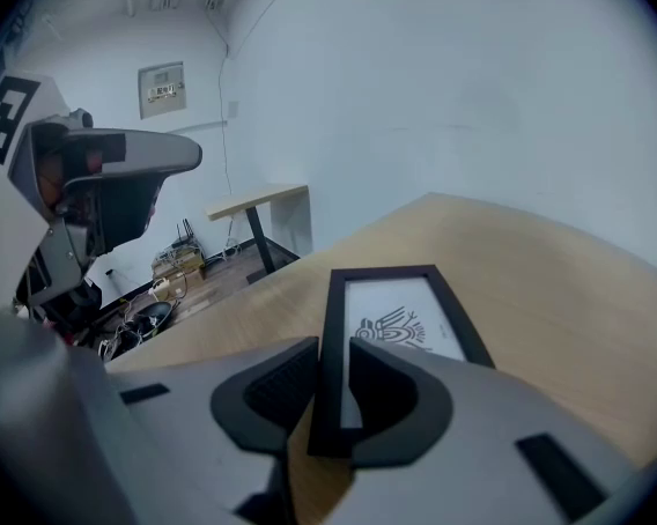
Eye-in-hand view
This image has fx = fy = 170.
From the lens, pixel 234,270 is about one hundred forty-seven centimetres away.
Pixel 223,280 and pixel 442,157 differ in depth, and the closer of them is pixel 442,157.
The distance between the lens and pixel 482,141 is thirty-two centimetres.
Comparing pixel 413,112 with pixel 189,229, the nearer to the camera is pixel 413,112.
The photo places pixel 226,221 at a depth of one hundred fifty-seven centimetres.
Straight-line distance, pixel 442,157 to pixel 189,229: one hundred eighty-six centimetres.
